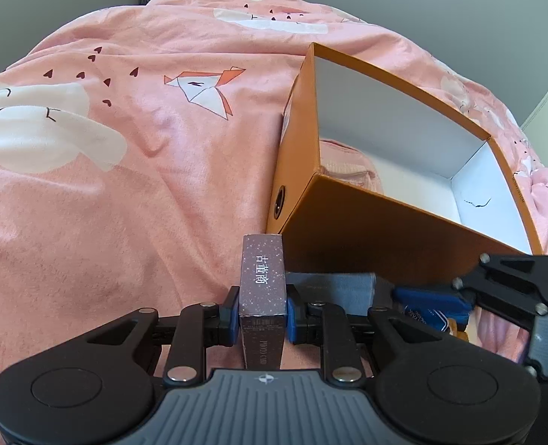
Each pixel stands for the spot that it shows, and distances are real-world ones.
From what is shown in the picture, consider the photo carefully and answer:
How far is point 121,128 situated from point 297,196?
0.168m

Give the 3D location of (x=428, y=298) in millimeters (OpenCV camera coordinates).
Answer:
(102, 49, 159)

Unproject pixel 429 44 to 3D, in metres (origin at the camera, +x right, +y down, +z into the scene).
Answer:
(1.124, -1.273, 1.481)

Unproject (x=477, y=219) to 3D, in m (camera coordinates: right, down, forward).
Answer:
(0.292, -0.005, 0.325)

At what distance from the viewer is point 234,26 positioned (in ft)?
1.208

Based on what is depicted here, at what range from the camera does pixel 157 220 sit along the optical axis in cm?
19.8

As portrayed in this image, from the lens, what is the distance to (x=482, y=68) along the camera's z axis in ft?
4.797

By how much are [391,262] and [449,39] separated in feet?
7.013

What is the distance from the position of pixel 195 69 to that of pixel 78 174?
251mm

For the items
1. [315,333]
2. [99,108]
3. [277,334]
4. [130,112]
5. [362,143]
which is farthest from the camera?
[362,143]

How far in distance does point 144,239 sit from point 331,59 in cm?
27.0

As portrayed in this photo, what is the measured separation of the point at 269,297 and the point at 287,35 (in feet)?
1.405

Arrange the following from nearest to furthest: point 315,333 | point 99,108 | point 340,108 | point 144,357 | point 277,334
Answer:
point 144,357 < point 315,333 < point 277,334 < point 99,108 < point 340,108

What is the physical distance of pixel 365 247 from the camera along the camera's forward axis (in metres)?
0.193

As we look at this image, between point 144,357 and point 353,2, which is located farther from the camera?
point 353,2

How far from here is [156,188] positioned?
0.211 m

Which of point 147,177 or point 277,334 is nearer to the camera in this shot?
point 277,334

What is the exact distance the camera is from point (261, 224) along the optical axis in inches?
9.63

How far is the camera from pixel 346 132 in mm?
362

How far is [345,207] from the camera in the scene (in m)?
0.162

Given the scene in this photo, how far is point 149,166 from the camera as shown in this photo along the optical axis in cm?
21.8

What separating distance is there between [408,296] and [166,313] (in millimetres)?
161

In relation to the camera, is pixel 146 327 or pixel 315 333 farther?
pixel 315 333
